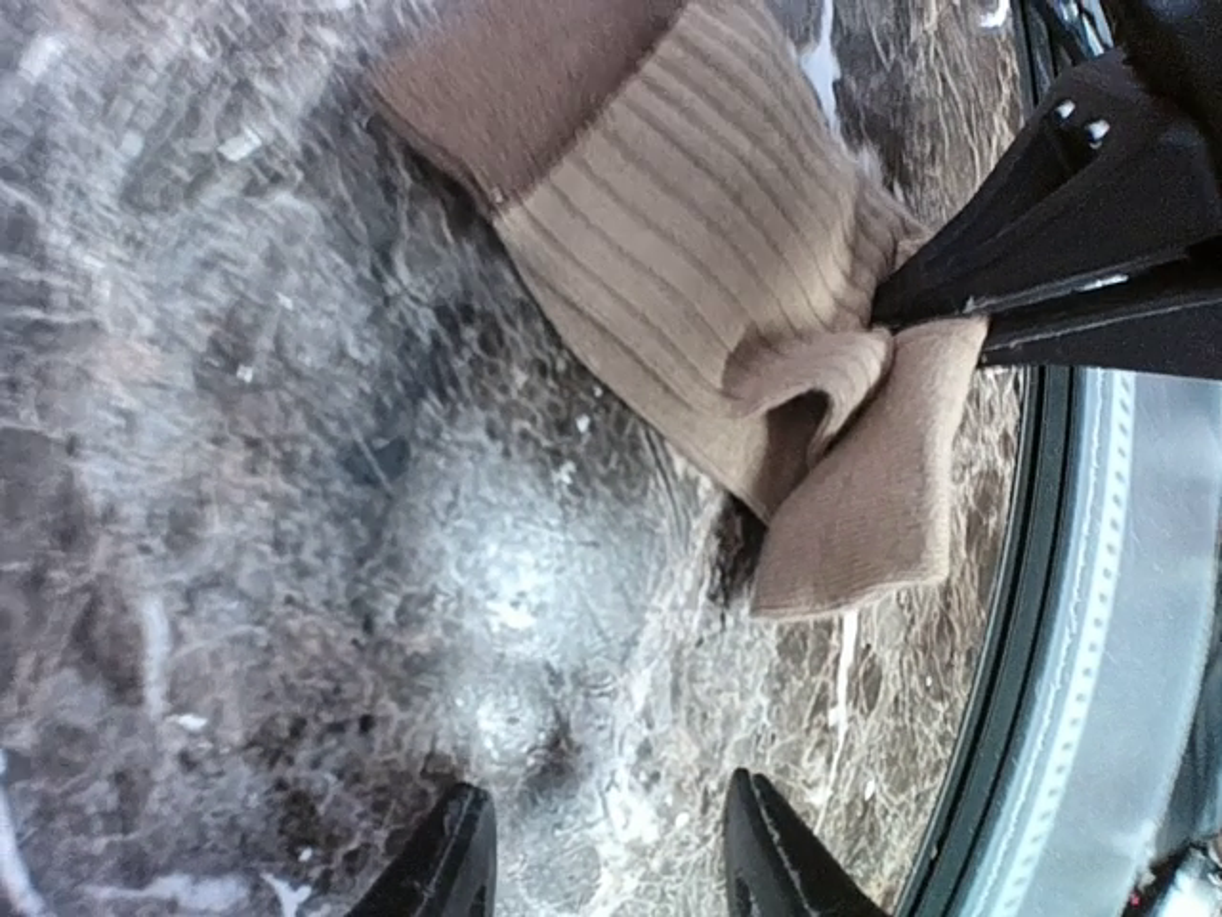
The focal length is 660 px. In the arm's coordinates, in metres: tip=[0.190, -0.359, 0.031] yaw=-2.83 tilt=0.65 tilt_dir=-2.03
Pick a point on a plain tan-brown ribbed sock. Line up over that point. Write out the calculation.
Plain tan-brown ribbed sock: pixel (697, 237)
Going straight down, the gripper lands at: (561, 763)
Gap right in the picture ≈ 0.021 m
Gap up in the picture ≈ 0.090 m
Picture right, in the arm's axes = (cos(yaw), sin(yaw)) = (cos(-2.83), sin(-2.83)) = (-0.952, -0.307)
Picture up, in the arm's axes = (-sin(yaw), cos(yaw)) = (0.307, -0.952)
Move = gap right * picture right + gap up * picture up = 0.021 * (-0.952, -0.307) + 0.090 * (0.307, -0.952) = (0.008, -0.092) m
New position = tip + move = (0.190, -0.359) + (0.008, -0.092) = (0.198, -0.451) m
Distance to move = sqrt(0.008^2 + (-0.092)^2) = 0.092 m
Lined up before the move (within 0.02 m)? 0.092 >= 0.02, so no
